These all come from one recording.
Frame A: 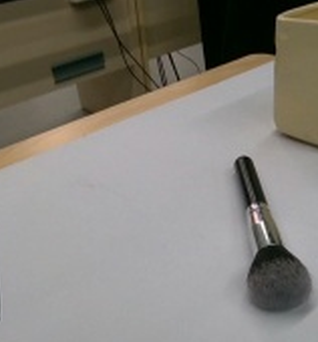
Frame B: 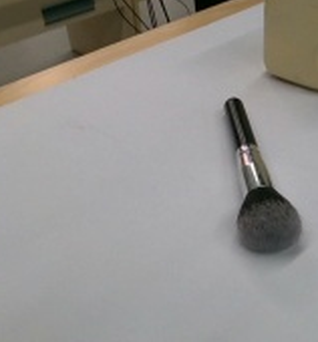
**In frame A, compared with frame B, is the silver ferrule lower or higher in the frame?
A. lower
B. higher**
A

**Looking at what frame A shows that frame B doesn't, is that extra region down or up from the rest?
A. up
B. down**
A

